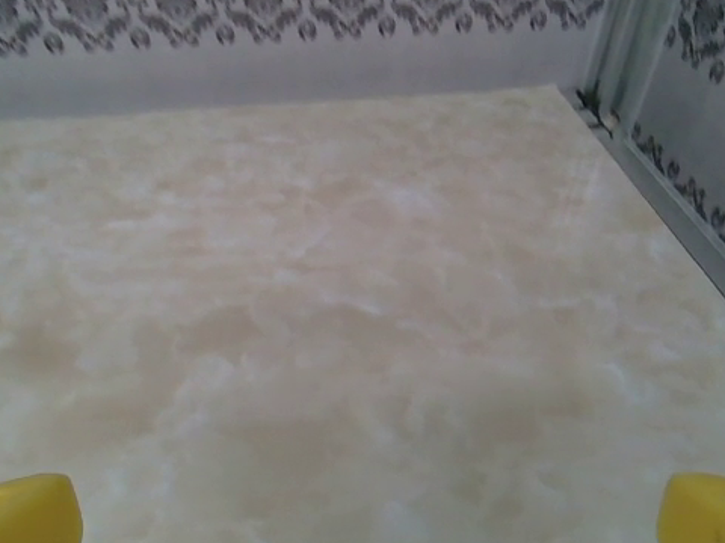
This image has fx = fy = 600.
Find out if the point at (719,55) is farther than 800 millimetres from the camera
No
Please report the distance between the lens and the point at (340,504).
About 219 millimetres
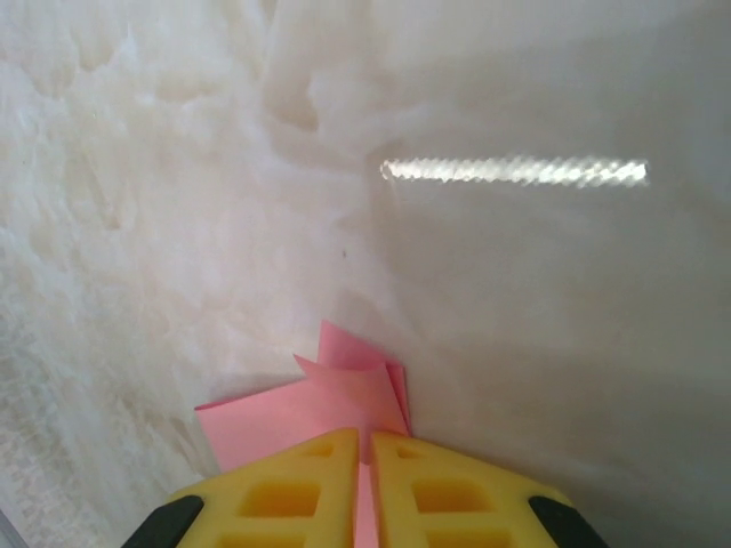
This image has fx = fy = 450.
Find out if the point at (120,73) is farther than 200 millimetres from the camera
No
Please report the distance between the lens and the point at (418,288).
About 76 millimetres
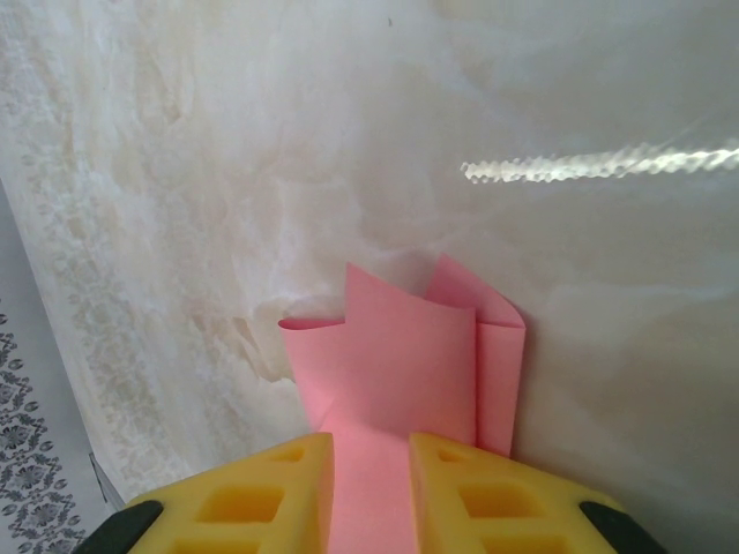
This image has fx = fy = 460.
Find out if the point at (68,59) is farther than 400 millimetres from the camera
No
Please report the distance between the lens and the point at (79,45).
About 183 millimetres
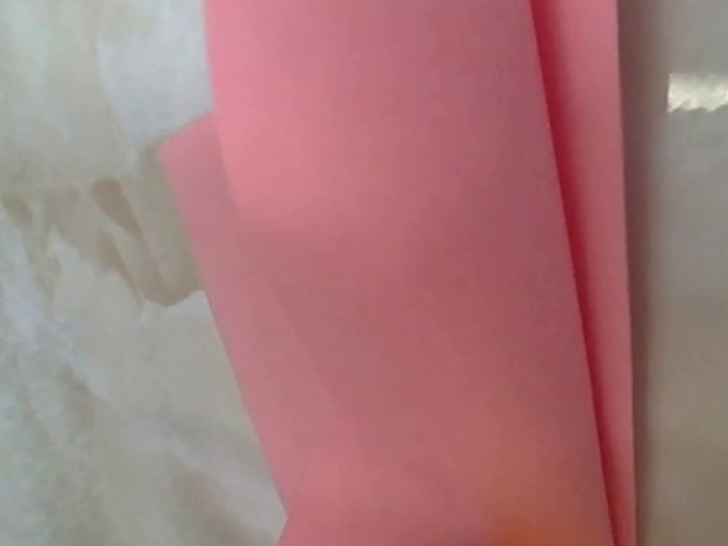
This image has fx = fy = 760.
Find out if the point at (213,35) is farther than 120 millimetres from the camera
No
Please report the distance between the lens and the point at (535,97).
About 66 millimetres
